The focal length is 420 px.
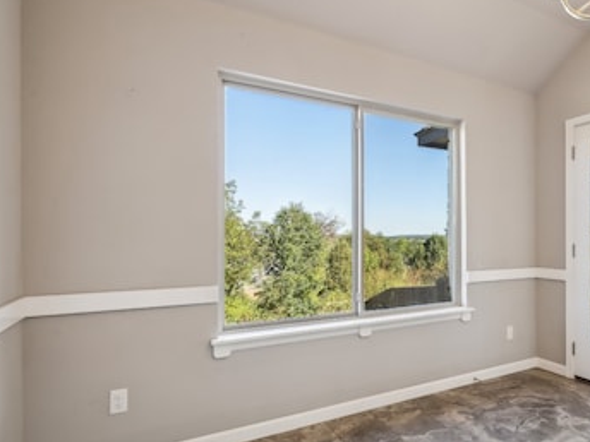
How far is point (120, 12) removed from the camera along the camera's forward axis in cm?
242

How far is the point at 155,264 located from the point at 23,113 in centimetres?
89

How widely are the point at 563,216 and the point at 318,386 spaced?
243 centimetres

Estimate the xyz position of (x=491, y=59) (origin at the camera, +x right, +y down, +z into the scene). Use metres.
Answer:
(1.58, -1.30, 3.09)

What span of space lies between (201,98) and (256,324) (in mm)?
1369

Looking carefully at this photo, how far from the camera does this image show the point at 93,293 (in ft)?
7.62

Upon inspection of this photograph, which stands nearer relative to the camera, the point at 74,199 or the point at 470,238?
the point at 74,199

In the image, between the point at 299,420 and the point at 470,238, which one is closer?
the point at 299,420

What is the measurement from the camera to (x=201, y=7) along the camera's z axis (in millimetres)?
2554

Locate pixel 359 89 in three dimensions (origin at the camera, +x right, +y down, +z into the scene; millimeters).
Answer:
(475, -903, 2869)

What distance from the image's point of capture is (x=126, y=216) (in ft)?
7.84

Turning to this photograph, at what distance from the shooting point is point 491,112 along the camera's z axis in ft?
10.8

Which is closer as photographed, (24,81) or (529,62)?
(24,81)

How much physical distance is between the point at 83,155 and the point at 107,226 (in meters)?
0.36

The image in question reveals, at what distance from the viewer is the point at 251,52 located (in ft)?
8.63

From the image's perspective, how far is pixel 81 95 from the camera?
7.70 ft

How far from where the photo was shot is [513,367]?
10.7ft

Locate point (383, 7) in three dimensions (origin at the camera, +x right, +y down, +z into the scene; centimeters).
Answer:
(60, -138, 267)

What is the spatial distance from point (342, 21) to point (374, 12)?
22 cm

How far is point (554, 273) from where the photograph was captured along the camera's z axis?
3.20m

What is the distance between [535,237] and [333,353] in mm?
2163
